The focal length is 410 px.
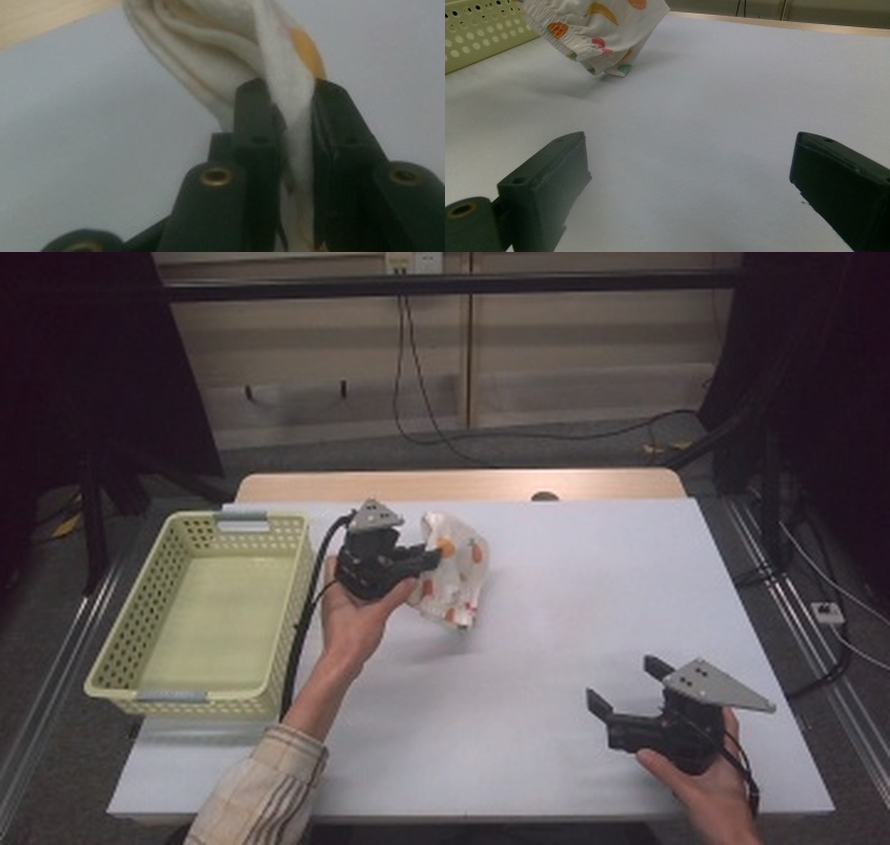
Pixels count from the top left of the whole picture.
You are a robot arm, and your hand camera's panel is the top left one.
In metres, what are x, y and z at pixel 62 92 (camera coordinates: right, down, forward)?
(-0.106, -0.023, 0.276)

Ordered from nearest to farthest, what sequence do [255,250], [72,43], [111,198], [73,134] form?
[255,250] → [111,198] → [73,134] → [72,43]

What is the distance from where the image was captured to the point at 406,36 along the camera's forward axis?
1.110 feet

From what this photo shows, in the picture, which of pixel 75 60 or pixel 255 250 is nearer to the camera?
pixel 255 250

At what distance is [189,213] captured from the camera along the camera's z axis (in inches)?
2.53

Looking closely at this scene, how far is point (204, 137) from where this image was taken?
0.858ft

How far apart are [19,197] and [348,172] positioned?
20.6 cm

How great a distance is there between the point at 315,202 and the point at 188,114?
19.0cm

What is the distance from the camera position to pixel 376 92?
295 mm

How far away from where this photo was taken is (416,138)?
10.66 inches

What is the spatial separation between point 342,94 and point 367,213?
0.109 ft

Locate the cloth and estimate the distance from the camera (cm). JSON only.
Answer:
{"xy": [226, 42], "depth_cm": 11.7}

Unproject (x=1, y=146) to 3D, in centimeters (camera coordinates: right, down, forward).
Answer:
(-13.0, 1.2, 24.9)

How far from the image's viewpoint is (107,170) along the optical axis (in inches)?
9.58

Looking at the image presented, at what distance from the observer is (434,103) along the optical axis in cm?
29.2

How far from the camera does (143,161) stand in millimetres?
249

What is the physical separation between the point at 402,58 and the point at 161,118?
7.89 inches

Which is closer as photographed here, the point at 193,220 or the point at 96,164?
the point at 193,220
